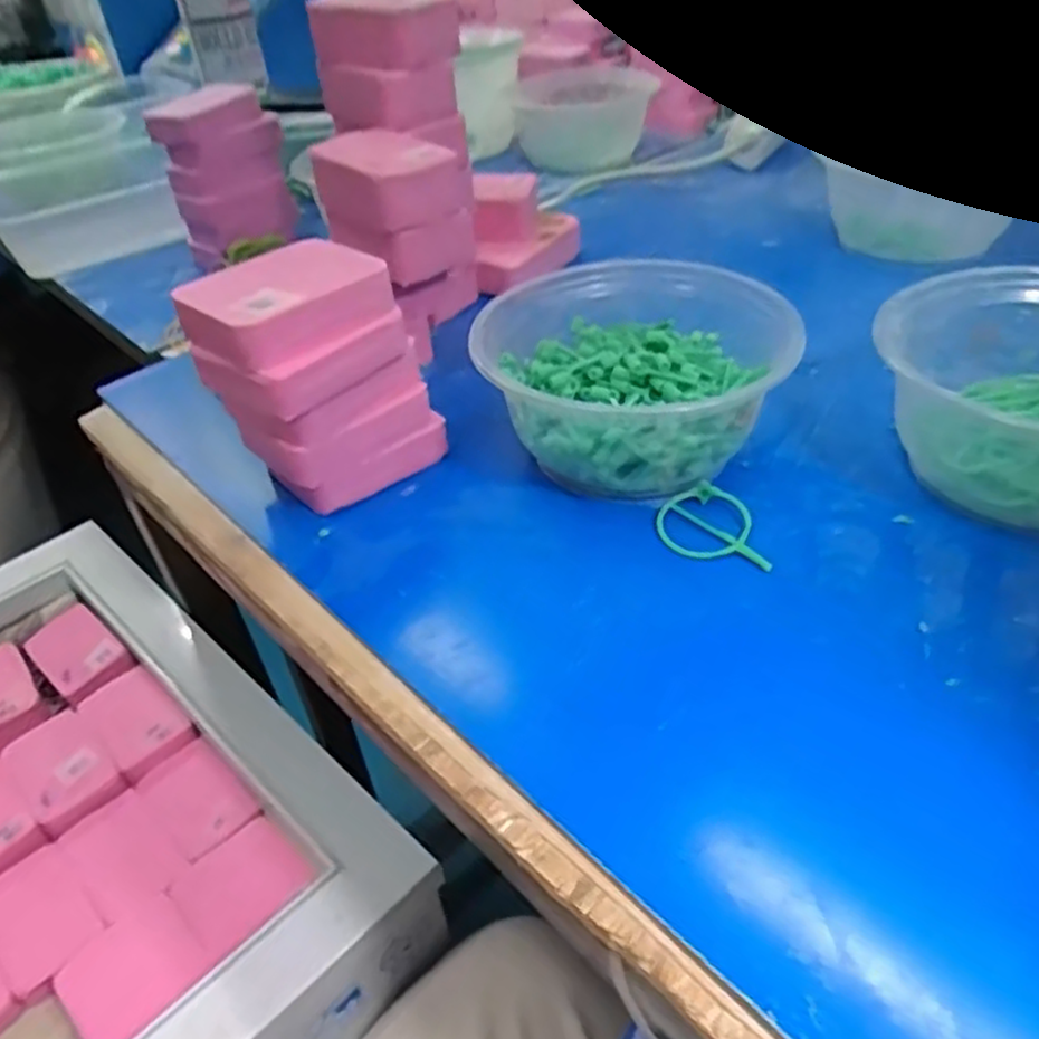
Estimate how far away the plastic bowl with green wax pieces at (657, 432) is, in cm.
37.3
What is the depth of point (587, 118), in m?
0.704
